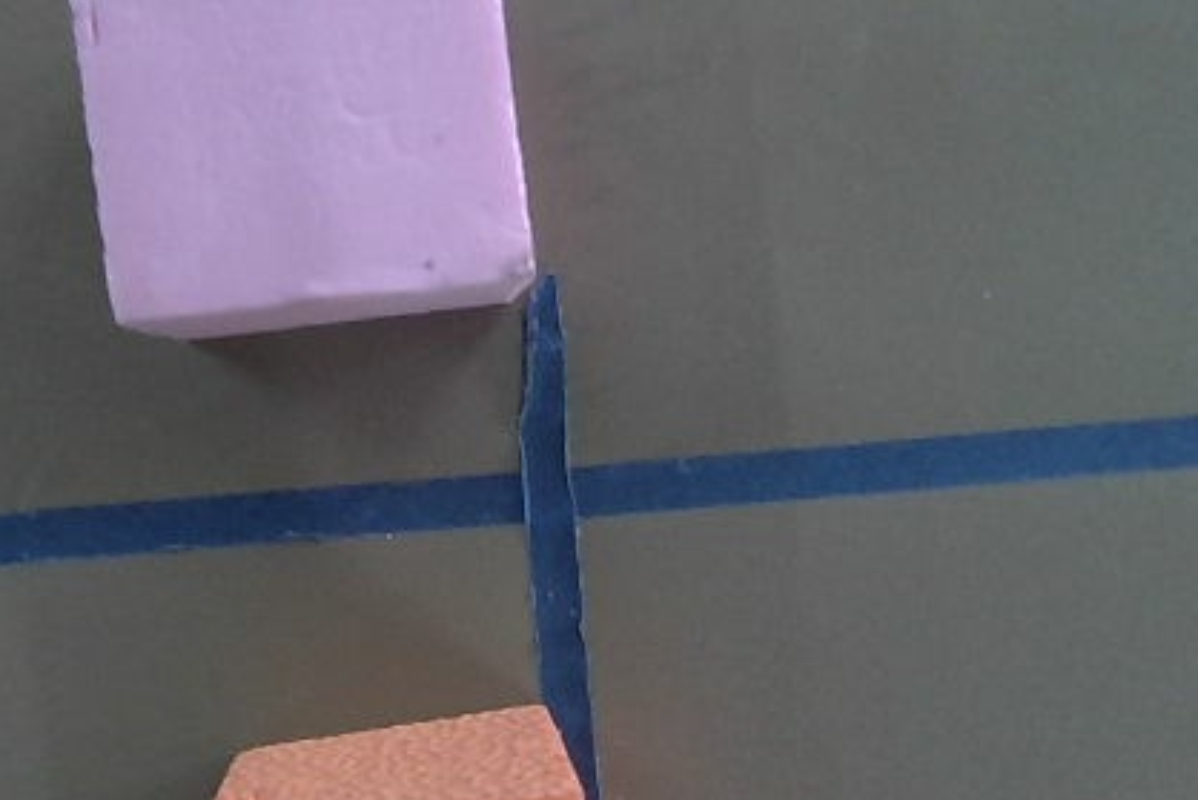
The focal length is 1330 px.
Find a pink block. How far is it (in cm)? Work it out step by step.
Location: (293, 44)
Edge pixels: (89, 130), (507, 77)
Apparent size = √((507 - 89)² + (130 - 77)²) = 421 px
True size ≈ 6.2 cm
Depth = focal length · true size / apparent size = 1330 · 6.2 / 421 = 19.6 cm
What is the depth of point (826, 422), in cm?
25.5
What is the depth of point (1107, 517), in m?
0.26
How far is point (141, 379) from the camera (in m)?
0.25
